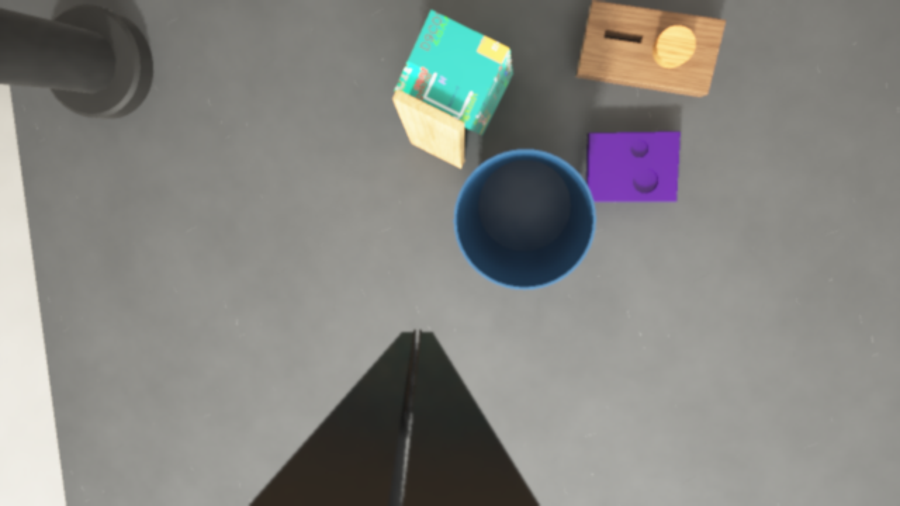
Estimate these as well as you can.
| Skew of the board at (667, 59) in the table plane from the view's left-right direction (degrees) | 10 |
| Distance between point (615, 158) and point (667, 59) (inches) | 3.0 |
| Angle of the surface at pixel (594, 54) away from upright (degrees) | 90 |
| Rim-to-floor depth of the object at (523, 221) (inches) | 4.2 |
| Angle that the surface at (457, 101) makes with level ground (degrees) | 0 |
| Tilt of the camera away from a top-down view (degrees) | 12 |
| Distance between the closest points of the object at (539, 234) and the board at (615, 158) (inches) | 0.4 |
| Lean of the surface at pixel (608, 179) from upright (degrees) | 90 |
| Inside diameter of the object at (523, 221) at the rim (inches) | 3.3 |
